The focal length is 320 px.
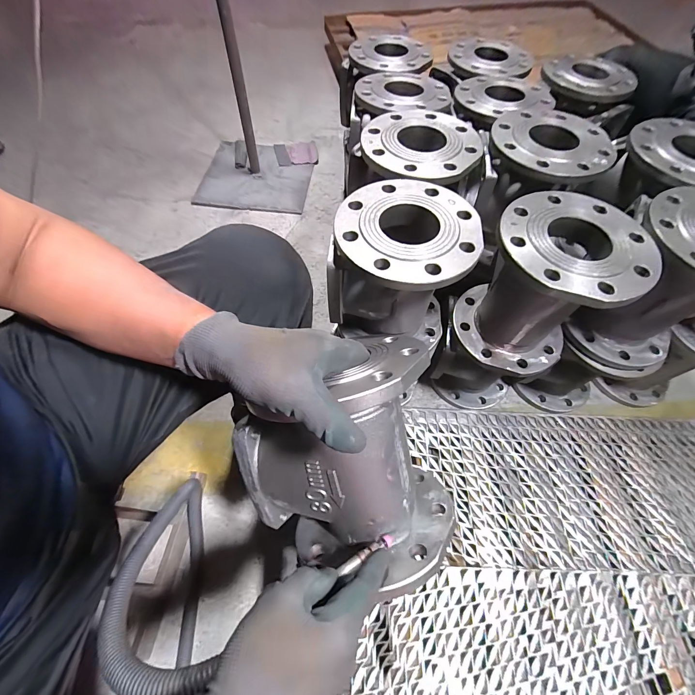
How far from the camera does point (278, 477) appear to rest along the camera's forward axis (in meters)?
0.355

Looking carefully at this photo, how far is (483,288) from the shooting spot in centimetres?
62.8

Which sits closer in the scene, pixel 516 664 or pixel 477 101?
pixel 516 664

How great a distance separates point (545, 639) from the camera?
0.412 m

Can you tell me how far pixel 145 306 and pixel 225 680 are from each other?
26.8 centimetres

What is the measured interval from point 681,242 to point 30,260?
2.346 ft

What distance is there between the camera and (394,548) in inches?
13.73

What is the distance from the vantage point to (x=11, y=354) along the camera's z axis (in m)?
0.325

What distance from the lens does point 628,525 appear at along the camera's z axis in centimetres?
47.6

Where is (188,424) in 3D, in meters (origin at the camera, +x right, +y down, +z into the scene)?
(-0.357, 0.172, 0.723)

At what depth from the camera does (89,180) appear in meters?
1.165

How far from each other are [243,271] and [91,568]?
0.345 meters

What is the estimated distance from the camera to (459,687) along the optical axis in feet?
1.270

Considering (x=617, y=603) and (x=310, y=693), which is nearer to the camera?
(x=310, y=693)

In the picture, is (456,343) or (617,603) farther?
(456,343)

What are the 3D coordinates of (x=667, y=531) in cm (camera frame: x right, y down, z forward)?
(46.9, 27.0, 47.2)

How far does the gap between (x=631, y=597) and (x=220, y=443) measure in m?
0.738

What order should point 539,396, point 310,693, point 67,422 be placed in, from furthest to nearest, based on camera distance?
point 539,396, point 67,422, point 310,693

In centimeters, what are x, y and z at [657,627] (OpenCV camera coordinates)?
(40.3, 36.5, 41.9)

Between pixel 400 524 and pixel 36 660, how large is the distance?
348 millimetres

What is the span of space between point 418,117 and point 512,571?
720mm

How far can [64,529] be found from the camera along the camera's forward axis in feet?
0.965

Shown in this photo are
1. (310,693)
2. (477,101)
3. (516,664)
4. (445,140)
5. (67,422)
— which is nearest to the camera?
(310,693)
